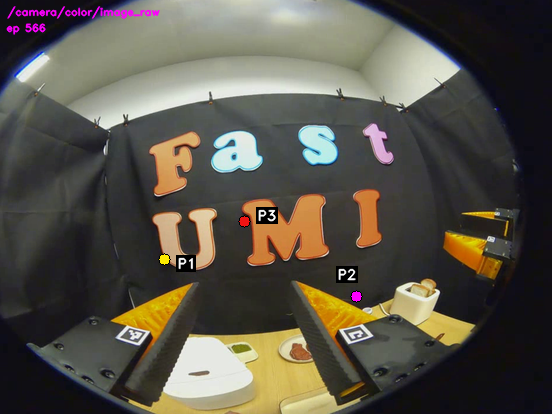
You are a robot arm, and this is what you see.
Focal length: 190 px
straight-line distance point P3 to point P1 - 465 mm.
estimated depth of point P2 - 716 mm.
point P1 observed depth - 767 mm.
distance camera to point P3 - 775 mm.
